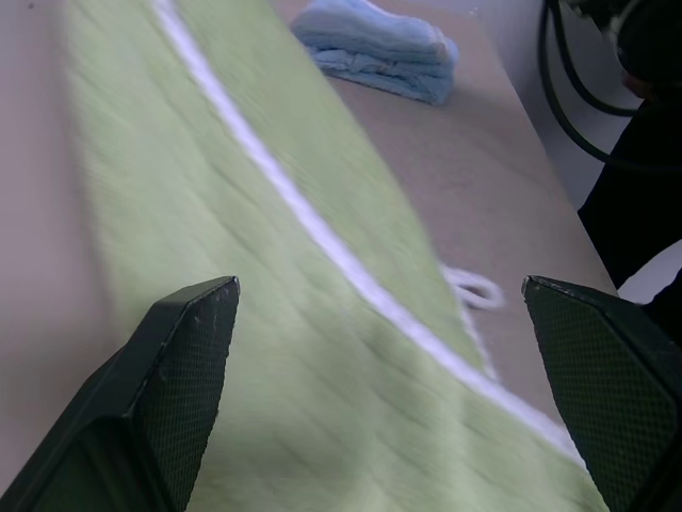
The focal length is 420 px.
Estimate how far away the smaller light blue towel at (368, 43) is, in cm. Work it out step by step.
Actual size ≈ 14.6 cm
Edge pixels: (293, 22), (454, 68)
Size in pixels = √((454 − 293)² + (68 − 22)²) = 167 px
Depth = focal length × actual size ÷ size in pixels = 420 × 14.6 ÷ 167 = 36.7 cm
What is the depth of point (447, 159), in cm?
30.4
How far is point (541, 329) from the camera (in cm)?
9.6
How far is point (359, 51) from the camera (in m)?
0.355
